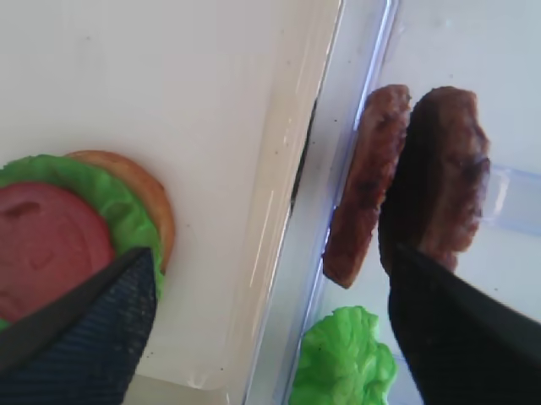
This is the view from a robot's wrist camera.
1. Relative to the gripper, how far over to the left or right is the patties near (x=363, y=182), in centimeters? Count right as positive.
+3.2
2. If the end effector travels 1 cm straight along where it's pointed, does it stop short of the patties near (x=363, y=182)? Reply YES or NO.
YES
